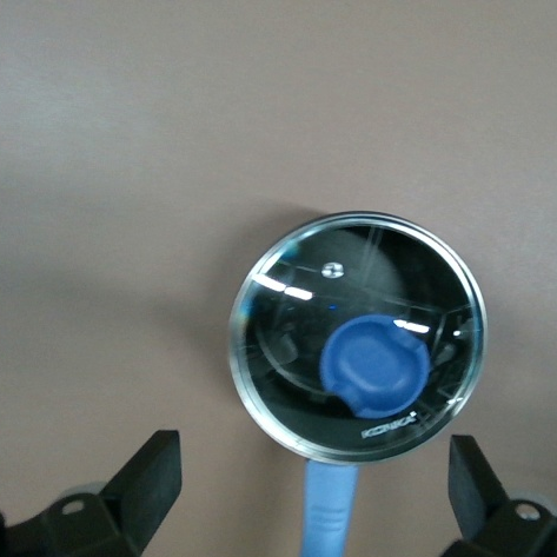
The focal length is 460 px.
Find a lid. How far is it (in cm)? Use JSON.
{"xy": [283, 319], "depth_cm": 30.2}
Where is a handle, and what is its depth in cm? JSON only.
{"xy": [331, 518], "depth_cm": 31.0}
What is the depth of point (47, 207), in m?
0.345
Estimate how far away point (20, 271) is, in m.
0.348
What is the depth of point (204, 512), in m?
0.390
